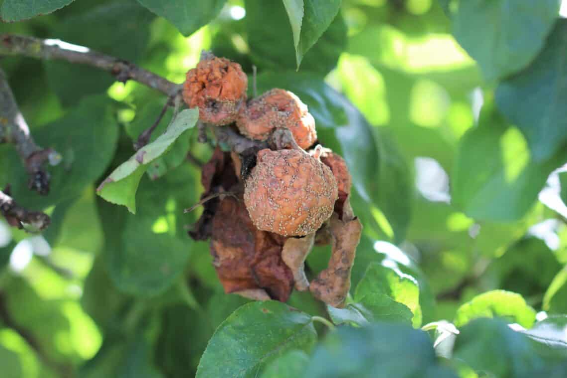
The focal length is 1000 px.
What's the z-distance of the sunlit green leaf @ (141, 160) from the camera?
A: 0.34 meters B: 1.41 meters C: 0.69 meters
A
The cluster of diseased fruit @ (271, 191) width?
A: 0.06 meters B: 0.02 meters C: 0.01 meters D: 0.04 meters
A
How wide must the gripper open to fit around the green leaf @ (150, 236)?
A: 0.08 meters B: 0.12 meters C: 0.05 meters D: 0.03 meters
C
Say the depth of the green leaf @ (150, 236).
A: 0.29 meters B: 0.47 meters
B
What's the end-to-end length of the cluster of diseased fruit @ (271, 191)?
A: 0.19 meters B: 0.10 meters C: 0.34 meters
B
